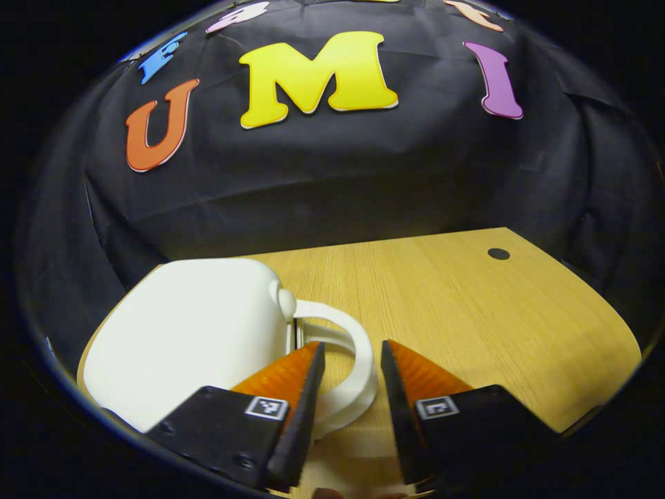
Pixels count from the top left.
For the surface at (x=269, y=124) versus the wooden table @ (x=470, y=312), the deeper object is the surface at (x=269, y=124).
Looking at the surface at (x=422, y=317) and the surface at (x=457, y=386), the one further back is the surface at (x=422, y=317).
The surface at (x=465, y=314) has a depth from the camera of 250 millimeters.
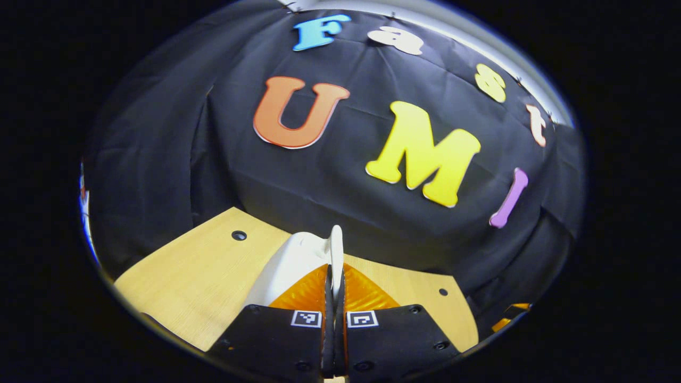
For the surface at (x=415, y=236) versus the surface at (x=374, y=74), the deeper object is the surface at (x=415, y=236).
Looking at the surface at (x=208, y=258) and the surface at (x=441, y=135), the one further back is the surface at (x=441, y=135).
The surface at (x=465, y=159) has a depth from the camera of 440 millimeters.
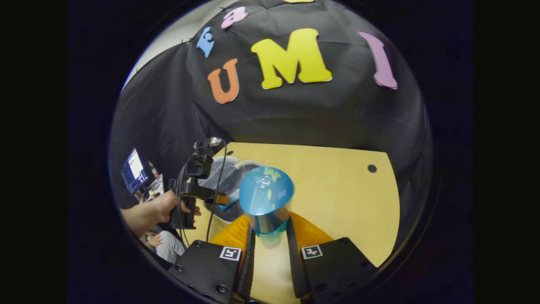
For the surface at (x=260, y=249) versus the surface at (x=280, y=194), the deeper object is the surface at (x=260, y=249).
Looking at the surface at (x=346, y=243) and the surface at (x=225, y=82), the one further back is the surface at (x=225, y=82).
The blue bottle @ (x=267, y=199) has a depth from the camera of 76 millimeters.
